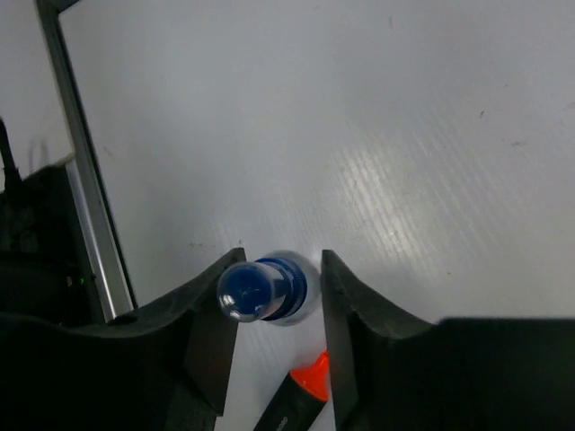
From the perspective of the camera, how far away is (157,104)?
0.909 ft

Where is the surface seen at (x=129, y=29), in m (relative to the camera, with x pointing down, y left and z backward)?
(-0.157, 0.142, -0.299)

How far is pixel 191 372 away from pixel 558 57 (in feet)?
0.85

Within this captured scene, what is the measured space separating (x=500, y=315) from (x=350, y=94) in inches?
6.42

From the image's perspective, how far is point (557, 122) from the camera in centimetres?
20.3

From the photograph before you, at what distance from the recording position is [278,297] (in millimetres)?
121

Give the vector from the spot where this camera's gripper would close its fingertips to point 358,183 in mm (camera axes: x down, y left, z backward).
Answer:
(-38, -46, -77)

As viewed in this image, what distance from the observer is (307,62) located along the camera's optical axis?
0.821 feet

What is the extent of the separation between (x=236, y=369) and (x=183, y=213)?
113mm

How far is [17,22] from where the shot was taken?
322mm

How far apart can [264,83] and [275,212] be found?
0.10 meters

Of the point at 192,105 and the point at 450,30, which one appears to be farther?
the point at 192,105

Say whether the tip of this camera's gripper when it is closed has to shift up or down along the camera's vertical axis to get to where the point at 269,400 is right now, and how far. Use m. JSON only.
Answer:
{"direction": "down", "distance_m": 0.097}

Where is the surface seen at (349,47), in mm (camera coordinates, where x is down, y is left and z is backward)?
(-116, -37, -244)

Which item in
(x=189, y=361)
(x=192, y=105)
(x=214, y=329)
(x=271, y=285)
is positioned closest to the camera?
(x=189, y=361)

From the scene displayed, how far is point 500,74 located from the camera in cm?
21.6

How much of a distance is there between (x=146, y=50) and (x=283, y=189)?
173mm

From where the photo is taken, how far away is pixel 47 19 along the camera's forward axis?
32.3 cm

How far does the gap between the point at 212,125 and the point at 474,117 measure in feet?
0.58

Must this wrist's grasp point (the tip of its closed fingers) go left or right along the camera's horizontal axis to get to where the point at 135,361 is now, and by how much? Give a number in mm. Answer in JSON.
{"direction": "left", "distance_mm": 17}

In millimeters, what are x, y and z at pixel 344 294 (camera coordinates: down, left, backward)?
(22, -13, -94)

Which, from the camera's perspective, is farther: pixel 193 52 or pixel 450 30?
pixel 193 52

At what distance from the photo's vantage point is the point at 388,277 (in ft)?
0.69

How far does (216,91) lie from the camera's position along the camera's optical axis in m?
0.27

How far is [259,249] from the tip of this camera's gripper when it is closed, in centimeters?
8.8

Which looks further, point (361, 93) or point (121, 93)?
point (121, 93)

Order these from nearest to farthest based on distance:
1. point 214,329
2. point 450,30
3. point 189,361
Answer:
point 189,361, point 214,329, point 450,30
